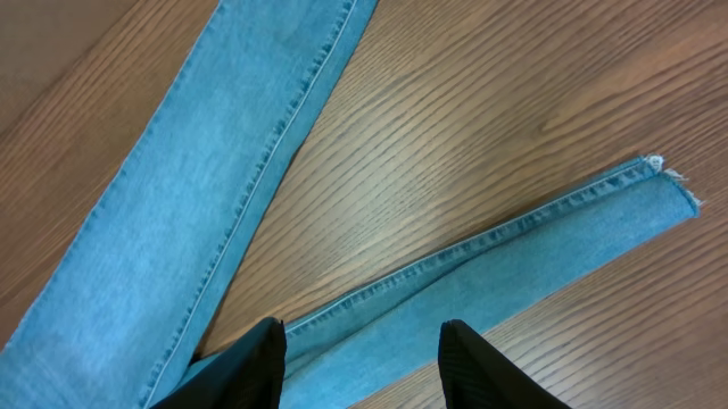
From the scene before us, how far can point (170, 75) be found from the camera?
1.370 ft

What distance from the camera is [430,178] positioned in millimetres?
375

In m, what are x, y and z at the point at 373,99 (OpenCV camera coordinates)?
(0.013, -0.106, 0.379)

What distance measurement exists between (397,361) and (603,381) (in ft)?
0.66

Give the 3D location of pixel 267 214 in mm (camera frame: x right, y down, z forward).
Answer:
(-103, 13, 409)

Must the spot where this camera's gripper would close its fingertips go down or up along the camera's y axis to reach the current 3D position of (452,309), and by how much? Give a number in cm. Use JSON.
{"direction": "down", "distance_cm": 7.4}

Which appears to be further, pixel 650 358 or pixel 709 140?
pixel 650 358

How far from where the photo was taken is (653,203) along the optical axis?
33.7 centimetres

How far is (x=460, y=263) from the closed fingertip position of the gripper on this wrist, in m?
0.30

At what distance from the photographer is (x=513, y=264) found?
364mm

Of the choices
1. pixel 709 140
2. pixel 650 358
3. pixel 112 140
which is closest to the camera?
pixel 709 140

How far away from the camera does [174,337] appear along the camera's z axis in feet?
1.45

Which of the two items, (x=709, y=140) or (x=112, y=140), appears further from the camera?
(x=112, y=140)

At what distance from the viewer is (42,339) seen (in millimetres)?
478

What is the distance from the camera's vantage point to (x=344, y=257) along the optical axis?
1.304 ft

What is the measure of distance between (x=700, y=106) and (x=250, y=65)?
0.43m

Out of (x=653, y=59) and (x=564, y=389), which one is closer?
(x=653, y=59)

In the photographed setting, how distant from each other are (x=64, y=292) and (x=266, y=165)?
323mm

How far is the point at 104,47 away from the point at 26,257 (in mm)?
290

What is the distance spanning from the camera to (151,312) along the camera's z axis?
446 mm

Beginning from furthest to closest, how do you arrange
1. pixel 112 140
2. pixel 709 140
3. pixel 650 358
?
pixel 112 140
pixel 650 358
pixel 709 140

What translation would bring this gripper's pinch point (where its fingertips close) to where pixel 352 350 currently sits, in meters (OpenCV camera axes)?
(-0.009, 0.122, 0.297)

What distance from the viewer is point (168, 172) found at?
42.7 centimetres

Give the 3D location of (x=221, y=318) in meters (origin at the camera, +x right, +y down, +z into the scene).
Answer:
(-0.163, 0.136, 0.431)

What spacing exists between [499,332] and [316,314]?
7.59 inches

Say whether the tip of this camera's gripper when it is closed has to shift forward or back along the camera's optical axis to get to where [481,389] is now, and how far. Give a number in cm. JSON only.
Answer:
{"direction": "back", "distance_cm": 2.9}

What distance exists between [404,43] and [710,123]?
28.6 centimetres
